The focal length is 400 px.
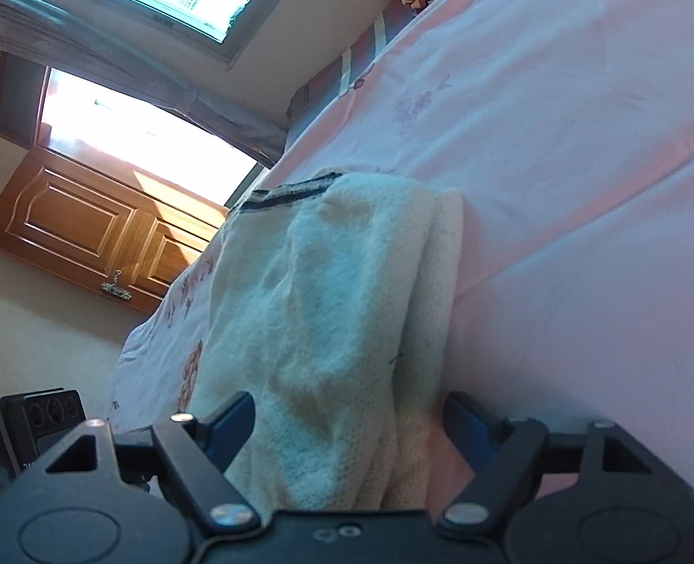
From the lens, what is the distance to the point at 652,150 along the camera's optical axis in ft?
0.36

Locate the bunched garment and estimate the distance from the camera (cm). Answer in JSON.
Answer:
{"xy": [340, 291], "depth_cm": 15.0}

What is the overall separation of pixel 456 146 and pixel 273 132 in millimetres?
1908

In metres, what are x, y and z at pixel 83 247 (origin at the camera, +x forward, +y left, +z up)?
(2.066, 1.618, 0.238)

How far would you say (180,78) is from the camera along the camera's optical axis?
1.68 m

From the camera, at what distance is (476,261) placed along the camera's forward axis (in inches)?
6.51

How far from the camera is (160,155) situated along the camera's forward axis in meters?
2.65

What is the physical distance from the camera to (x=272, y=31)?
1.56m

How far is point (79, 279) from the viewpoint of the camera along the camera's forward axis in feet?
6.58

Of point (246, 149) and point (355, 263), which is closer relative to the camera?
point (355, 263)

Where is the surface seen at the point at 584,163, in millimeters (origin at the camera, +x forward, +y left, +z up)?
(134, -94, 49)

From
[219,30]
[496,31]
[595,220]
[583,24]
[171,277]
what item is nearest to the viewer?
[595,220]

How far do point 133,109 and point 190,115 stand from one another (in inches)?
39.97

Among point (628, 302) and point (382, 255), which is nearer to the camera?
point (628, 302)

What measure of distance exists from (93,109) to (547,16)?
3.08 meters

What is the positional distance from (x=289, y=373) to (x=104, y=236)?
2.54 meters

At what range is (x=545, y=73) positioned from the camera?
0.17 meters

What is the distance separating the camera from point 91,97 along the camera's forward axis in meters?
2.20

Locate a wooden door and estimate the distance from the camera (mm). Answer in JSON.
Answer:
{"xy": [94, 221], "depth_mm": 2153}
